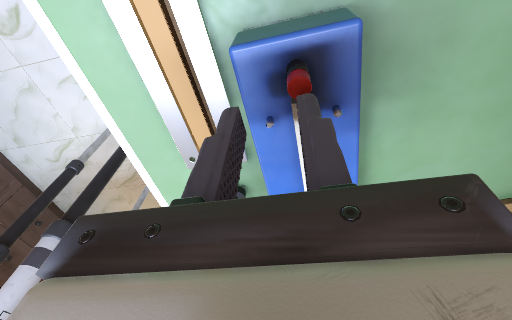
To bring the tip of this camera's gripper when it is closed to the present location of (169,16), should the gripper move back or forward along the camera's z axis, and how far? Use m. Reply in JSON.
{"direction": "forward", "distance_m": 0.057}

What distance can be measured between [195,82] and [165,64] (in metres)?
0.031

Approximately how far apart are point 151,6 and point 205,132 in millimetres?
116

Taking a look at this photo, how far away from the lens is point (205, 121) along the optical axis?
25.6 cm

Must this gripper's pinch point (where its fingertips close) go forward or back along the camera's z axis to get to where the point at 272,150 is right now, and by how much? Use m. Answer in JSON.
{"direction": "forward", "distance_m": 0.076}

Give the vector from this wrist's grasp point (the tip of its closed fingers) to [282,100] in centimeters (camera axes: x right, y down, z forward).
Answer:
(1.2, -2.0, 4.6)

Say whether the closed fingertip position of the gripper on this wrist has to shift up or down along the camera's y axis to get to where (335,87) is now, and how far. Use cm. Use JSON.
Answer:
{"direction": "up", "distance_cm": 2.7}

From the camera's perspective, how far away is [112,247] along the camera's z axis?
0.067m

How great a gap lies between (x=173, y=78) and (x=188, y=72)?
1.5 centimetres

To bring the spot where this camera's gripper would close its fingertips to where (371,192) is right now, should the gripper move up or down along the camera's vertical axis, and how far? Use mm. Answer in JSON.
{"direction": "down", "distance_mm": 34}

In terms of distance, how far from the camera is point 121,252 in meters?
0.065

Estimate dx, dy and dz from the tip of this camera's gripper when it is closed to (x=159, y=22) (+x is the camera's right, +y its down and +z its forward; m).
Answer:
(-0.085, -0.083, 0.051)

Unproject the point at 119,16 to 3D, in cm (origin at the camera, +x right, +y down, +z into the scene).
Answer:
(-11.1, -11.6, 20.6)

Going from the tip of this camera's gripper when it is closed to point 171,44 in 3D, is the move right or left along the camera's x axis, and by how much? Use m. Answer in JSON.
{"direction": "left", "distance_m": 0.078}

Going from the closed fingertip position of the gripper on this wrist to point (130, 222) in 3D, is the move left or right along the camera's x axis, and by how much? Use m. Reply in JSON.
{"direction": "left", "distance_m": 0.044}

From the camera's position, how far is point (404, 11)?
19.6 cm

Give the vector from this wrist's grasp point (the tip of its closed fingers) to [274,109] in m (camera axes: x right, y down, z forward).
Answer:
(0.006, -0.014, 0.051)

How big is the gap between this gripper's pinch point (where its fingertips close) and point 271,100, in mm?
50

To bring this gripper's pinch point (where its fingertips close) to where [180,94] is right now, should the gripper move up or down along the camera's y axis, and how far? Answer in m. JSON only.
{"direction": "up", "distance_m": 0.035}

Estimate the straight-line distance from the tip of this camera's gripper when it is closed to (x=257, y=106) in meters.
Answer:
0.053
